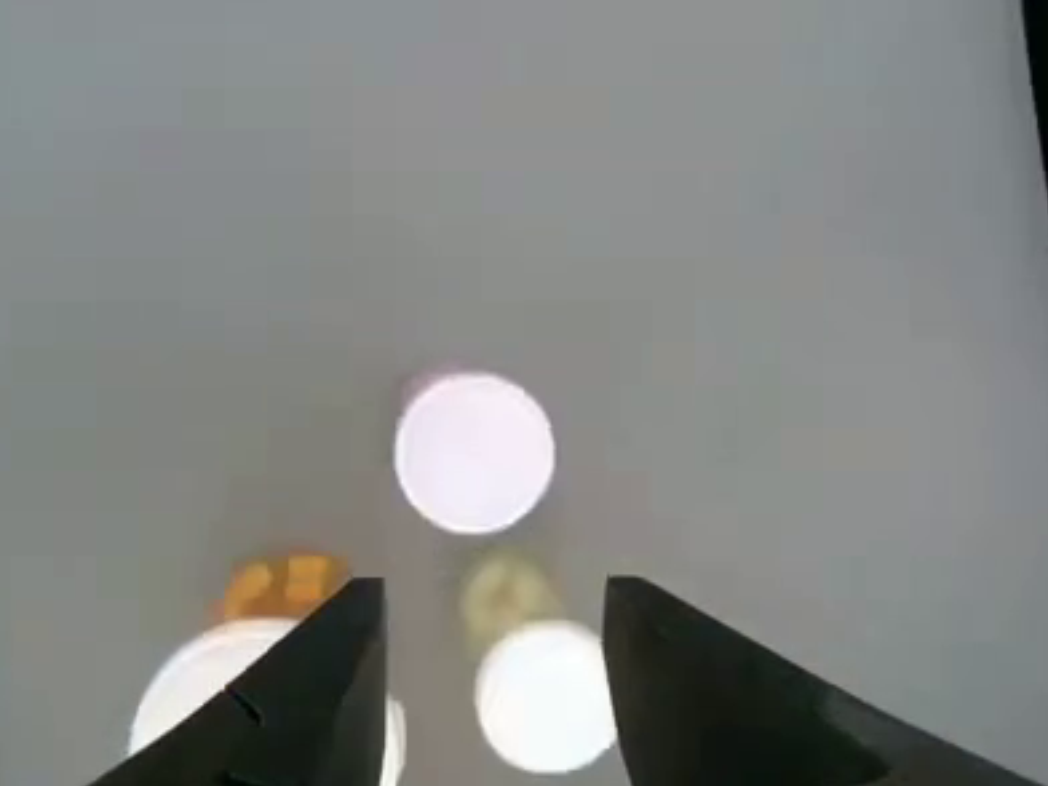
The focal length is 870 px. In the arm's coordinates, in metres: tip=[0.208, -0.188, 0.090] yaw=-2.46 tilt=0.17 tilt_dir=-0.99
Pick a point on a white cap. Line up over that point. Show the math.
White cap: pixel (477, 445)
Where the gripper would land: (494, 551)
Error right in the image ≈ -0.004 m
Error up in the image ≈ 0.017 m
Image right, in the arm's axes = (cos(yaw), sin(yaw)) = (cos(-2.46), sin(-2.46)) = (-0.777, -0.630)
Image up, in the arm's axes = (-sin(yaw), cos(yaw)) = (0.630, -0.777)
Move = error right * image right + error up * image up = -0.004 * (-0.777, -0.630) + 0.017 * (0.630, -0.777) = (0.014, -0.011) m
Target = tip + move = (0.208, -0.188) + (0.014, -0.011) = (0.222, -0.199) m
Length of the move = sqrt(0.014^2 + (-0.011)^2) = 0.018 m
Lined up before the move (within 0.02 m)? 0.018 < 0.02, so yes
